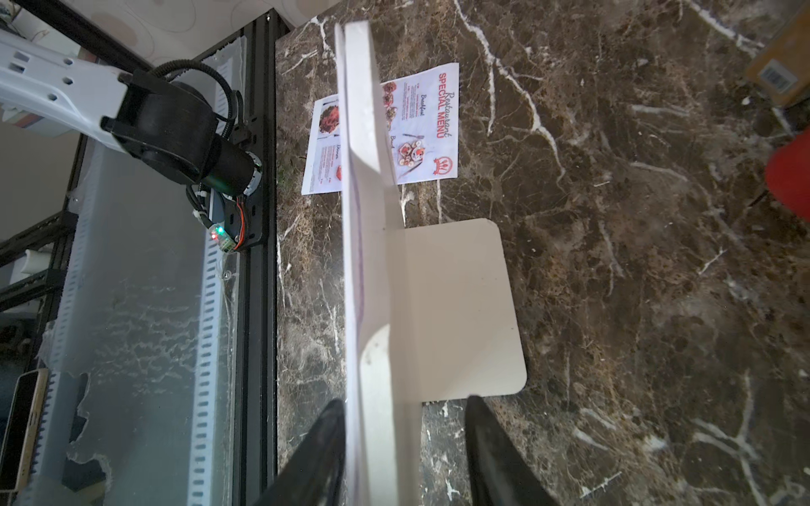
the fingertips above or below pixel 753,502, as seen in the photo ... above
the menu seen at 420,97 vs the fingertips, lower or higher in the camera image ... higher
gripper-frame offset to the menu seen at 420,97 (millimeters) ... right 17; up 90; forward 324
